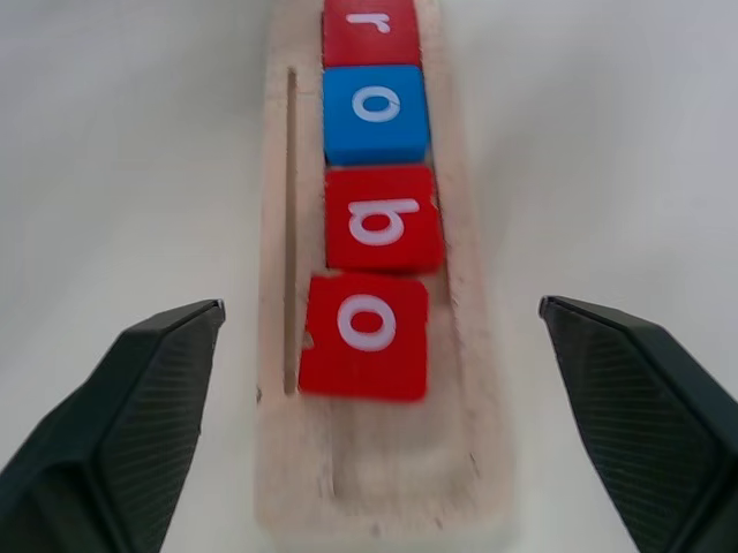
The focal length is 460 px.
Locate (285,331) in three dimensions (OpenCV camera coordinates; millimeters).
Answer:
(-19, 14, 113)

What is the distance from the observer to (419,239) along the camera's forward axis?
0.385 feet

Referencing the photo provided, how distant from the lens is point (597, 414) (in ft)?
0.262

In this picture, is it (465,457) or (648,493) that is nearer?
(648,493)

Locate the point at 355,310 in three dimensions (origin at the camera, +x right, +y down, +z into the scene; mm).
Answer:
(-2, 8, 111)

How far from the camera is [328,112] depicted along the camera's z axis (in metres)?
0.134

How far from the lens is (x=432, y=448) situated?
0.342ft

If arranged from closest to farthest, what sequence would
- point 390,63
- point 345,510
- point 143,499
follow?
point 143,499
point 345,510
point 390,63

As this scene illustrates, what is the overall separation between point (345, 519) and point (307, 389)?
0.094 ft

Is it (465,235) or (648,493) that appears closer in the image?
(648,493)

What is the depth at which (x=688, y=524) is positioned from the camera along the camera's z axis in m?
0.062

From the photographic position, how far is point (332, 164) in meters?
0.133

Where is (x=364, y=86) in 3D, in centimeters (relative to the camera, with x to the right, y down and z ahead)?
(0.1, -5.7, 13.7)

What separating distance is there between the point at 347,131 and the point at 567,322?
0.079 metres

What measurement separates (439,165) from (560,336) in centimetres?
6.0

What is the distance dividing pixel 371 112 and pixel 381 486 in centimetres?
10.1

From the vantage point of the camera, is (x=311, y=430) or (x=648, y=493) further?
(x=311, y=430)

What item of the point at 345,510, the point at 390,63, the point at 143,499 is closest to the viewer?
the point at 143,499

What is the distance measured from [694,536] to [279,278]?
9.5 centimetres

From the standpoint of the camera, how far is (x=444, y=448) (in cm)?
10.4

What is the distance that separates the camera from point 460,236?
0.123 metres

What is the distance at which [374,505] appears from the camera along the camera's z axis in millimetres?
99
